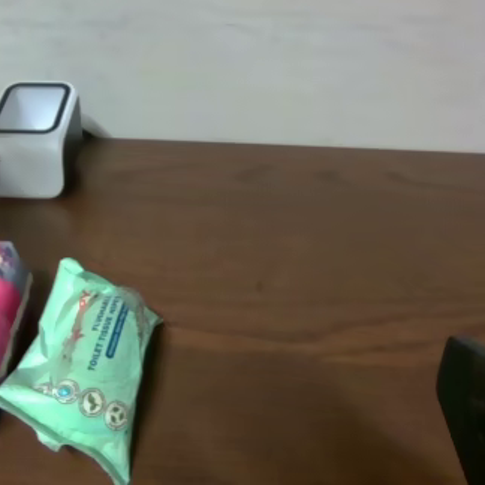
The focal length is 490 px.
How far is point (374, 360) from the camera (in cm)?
30.4
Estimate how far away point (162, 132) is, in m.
0.599
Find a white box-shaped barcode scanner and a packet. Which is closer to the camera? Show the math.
White box-shaped barcode scanner: pixel (26, 150), depth ≈ 45.9 cm
Packet: pixel (69, 389), depth ≈ 24.3 cm
Compare the depths: 24.3 < 45.9
Closer to the camera: packet
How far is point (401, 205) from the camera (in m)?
0.462
